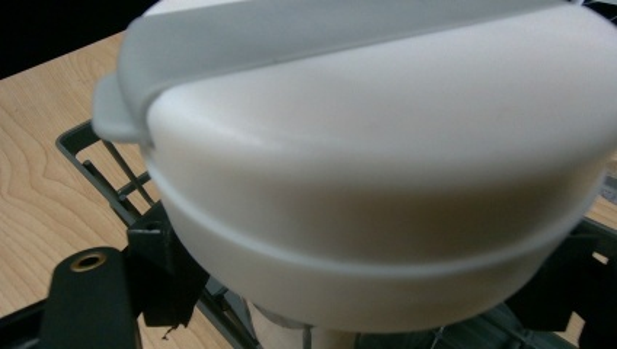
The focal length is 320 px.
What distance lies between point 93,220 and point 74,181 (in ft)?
0.166

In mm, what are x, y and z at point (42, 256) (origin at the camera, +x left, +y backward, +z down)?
(177, -209, 55)

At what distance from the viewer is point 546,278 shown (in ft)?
0.225

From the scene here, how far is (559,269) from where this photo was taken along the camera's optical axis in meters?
0.068

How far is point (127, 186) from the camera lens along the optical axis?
163 millimetres

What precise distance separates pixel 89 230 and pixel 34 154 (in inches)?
4.60

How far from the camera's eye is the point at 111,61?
0.376 m

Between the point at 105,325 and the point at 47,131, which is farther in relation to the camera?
the point at 47,131

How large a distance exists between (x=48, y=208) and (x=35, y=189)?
0.028 metres

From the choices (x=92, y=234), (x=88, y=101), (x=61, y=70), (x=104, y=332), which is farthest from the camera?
(x=61, y=70)

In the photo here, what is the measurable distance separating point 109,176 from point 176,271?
0.225m

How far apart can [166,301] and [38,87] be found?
400 mm

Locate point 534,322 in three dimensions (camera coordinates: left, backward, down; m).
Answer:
(-0.052, -0.072, 0.034)

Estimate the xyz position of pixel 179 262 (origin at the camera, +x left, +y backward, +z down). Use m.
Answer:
(0.029, -0.072, 0.020)

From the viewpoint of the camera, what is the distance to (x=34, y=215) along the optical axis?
231mm

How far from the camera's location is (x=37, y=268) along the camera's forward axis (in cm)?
20.4

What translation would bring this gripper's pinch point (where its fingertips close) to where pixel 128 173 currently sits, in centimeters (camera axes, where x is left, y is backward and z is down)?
(10.3, -5.4, -0.7)

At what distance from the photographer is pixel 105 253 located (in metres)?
0.066

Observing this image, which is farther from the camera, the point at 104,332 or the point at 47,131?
the point at 47,131

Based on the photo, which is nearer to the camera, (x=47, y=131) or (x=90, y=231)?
(x=90, y=231)

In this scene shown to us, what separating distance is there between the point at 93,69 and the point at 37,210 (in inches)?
8.07

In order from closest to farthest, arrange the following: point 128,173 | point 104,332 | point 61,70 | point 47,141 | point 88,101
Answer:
point 104,332, point 128,173, point 47,141, point 88,101, point 61,70

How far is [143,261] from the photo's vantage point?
0.070 m

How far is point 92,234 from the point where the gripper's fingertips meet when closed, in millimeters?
194

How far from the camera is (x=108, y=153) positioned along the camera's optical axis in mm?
272

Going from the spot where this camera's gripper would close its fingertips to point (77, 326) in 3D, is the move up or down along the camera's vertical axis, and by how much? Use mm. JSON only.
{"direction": "down", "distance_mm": 18}

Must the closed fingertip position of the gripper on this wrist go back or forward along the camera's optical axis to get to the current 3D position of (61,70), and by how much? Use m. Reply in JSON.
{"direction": "forward", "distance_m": 0.256}
